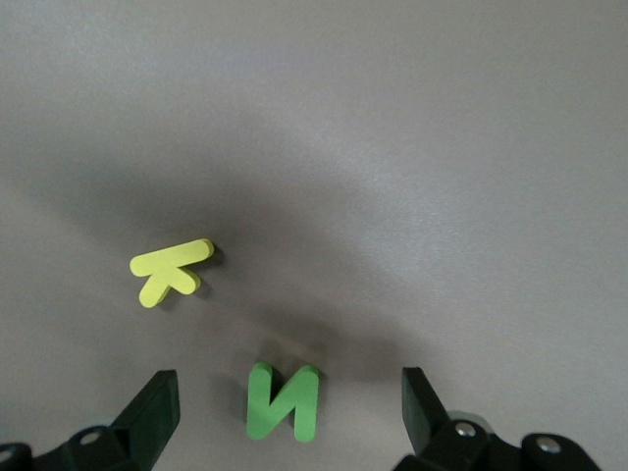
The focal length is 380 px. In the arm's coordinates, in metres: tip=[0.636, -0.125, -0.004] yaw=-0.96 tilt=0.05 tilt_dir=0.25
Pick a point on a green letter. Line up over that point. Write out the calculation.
Green letter: at (299, 392)
Where the gripper would land: (291, 375)
Offset right in the picture ~ 0.004 m
Offset up in the picture ~ -0.004 m
Picture right, in the arm's axes = (cos(yaw), sin(yaw)) = (cos(-0.96), sin(-0.96)) = (0.574, -0.819)
Picture up, in the arm's axes = (-sin(yaw), cos(yaw)) = (0.819, 0.574)
Move = offset right * picture right + offset up * picture up = 0.004 * (0.574, -0.819) + (-0.004) * (0.819, 0.574) = (-0.001, -0.006) m
Target = tip + move = (0.636, -0.125) + (-0.001, -0.006) = (0.635, -0.131) m
Distance to move = sqrt((-0.001)**2 + (-0.006)**2) = 0.006 m
Lined up before moving (within 0.02 m)? 0.006 < 0.02, so yes
